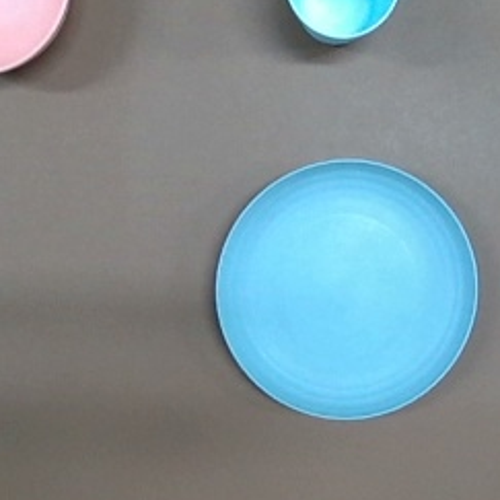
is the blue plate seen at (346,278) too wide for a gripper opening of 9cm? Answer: Yes
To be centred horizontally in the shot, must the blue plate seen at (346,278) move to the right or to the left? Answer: Left
